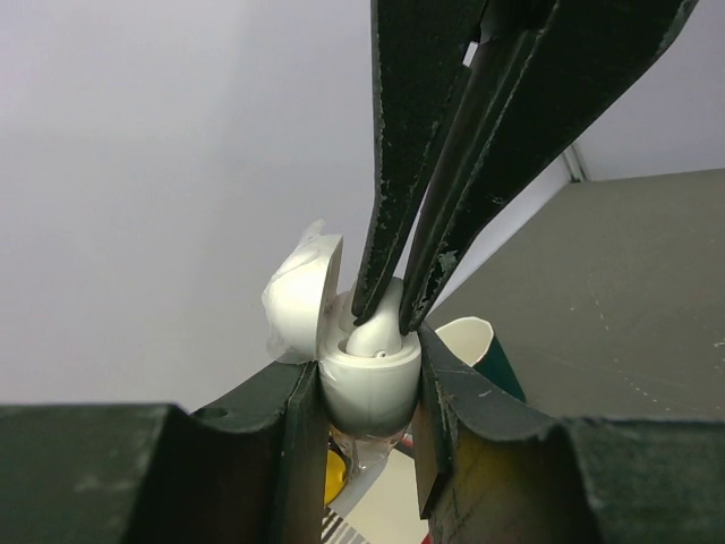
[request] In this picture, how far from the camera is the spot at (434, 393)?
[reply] 8.8 cm
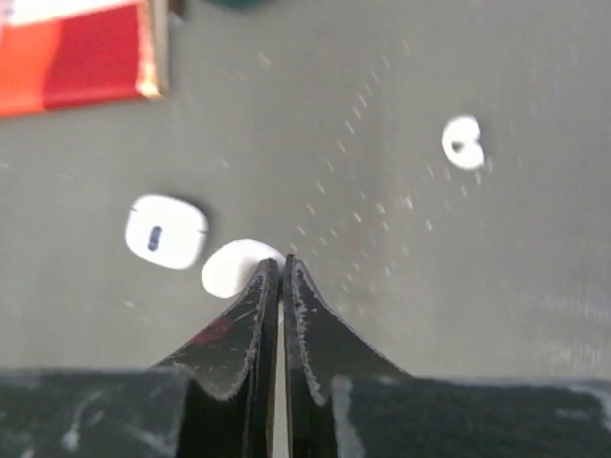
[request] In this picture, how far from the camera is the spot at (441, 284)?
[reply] 31.2 cm
